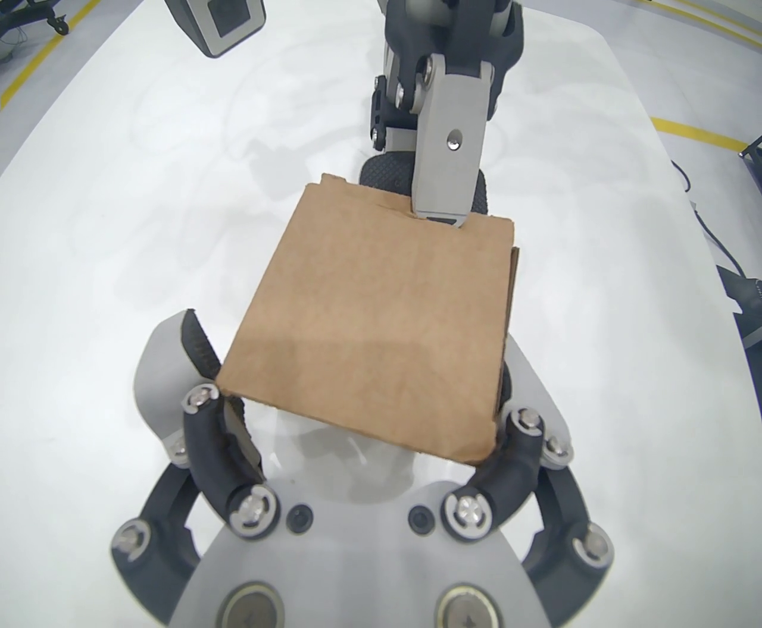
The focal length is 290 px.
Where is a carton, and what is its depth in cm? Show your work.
Position in the image: (382, 334)
Edge pixels: (260, 283), (503, 346)
Size in the image = √((503 - 260)² + (346 - 283)²) = 251 px
True size ≈ 8.2 cm
Depth = focal length · true size / size in the image = 290 · 8.2 / 251 = 9.5 cm
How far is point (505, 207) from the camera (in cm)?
21.9
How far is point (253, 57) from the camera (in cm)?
25.9
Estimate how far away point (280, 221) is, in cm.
19.8
